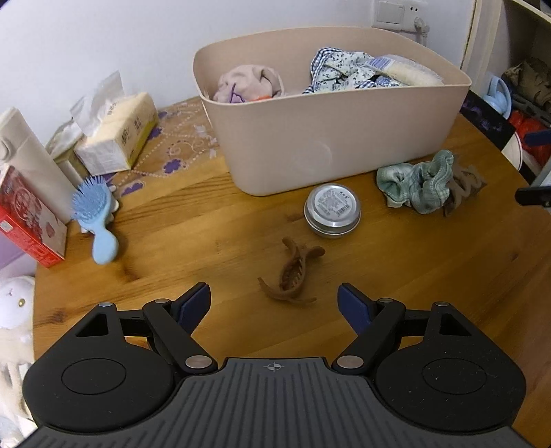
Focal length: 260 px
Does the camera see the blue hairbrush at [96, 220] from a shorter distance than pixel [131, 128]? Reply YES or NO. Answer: YES.
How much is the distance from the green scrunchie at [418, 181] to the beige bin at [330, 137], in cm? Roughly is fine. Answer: 11
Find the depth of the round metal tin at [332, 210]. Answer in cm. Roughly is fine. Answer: 23
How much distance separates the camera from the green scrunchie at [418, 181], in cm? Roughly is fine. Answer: 24
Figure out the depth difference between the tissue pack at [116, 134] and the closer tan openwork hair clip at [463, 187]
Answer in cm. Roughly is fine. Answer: 4
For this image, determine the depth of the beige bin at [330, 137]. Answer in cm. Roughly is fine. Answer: 21
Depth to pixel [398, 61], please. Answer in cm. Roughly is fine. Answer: 24
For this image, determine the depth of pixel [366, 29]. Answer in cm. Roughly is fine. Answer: 28
